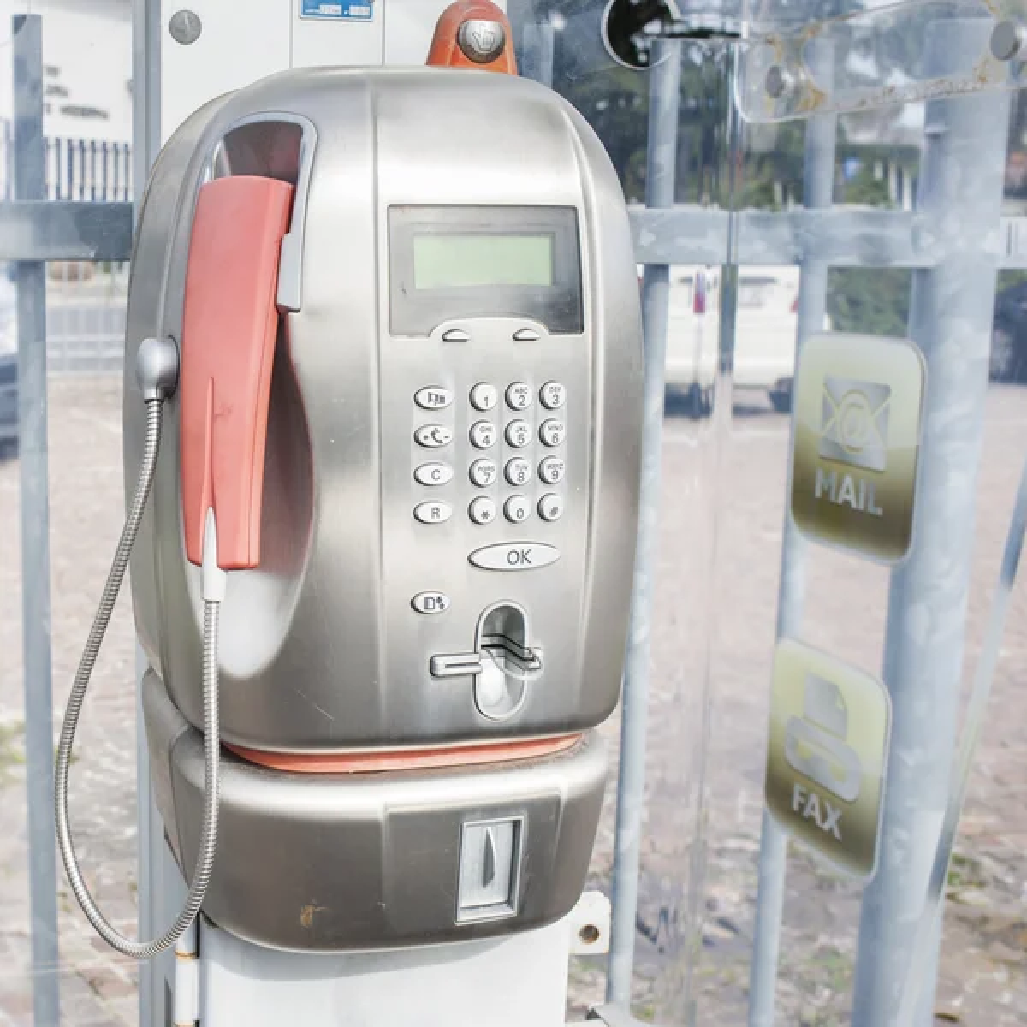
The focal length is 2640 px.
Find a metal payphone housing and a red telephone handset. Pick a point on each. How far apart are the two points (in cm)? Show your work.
Metal payphone housing: at (385, 528), depth ≈ 144.1 cm
Red telephone handset: at (230, 360), depth ≈ 141.4 cm
Difference in the image plane ≈ 12.2 cm
Depth difference = 144.1 − 141.4 = 2.7 cm
Straight-line distance = √(difference in the image plane² + depth difference²) = √(12.2² + 2.7²) = 12.5 cm
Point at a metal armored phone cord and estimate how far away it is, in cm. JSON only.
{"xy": [153, 391], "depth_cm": 146.1}
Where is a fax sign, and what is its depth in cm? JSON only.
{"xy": [827, 755], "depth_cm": 167.7}
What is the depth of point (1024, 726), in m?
1.51
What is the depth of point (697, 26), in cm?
176.0
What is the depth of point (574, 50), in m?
1.80
